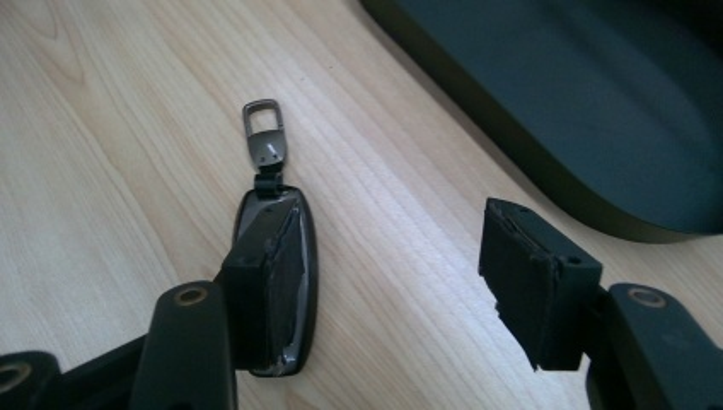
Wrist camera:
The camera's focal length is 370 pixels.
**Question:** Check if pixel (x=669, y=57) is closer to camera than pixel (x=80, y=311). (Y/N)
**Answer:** N

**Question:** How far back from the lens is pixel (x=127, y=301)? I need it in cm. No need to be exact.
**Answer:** Approx. 19 centimetres

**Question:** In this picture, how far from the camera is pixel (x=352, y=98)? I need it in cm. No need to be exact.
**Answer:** Approx. 22 centimetres

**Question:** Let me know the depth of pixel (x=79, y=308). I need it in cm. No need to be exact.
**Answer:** Approx. 19 centimetres

